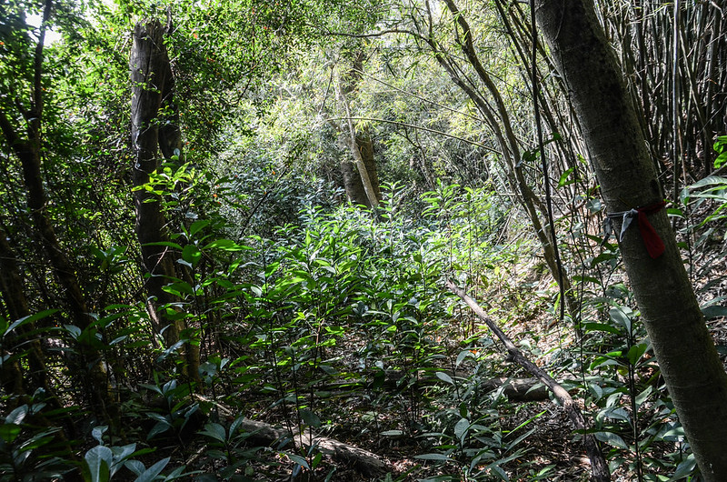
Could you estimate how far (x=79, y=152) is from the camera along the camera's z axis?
7.74ft

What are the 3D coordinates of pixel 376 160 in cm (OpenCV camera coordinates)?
(35, -215, 1164)

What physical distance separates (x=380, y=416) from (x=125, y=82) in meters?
2.90

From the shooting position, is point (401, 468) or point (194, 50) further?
point (194, 50)

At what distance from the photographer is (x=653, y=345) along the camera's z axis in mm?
1029

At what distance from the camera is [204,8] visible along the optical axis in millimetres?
3797

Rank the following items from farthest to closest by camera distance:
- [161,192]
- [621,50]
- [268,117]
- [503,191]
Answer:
[268,117] → [503,191] → [621,50] → [161,192]

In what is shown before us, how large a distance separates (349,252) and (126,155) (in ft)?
5.49

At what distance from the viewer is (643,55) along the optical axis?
255cm

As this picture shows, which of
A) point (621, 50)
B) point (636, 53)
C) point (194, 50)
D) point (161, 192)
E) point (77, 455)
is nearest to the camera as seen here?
point (77, 455)

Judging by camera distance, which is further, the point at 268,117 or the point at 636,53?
the point at 268,117

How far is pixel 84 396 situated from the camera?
187cm

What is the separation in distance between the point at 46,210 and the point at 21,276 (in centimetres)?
29

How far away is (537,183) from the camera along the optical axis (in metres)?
3.47

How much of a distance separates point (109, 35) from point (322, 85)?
4666mm

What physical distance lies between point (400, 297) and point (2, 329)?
1.70 metres

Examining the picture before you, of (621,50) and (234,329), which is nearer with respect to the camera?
(621,50)

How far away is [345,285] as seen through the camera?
2354 millimetres

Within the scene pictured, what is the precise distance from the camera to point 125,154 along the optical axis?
3000 mm

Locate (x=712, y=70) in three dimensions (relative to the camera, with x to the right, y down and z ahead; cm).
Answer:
(200, -98, 250)

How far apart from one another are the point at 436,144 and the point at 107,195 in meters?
6.48

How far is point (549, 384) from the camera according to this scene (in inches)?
60.9

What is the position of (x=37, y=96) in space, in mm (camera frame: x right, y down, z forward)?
(-1303, -576, 1743)
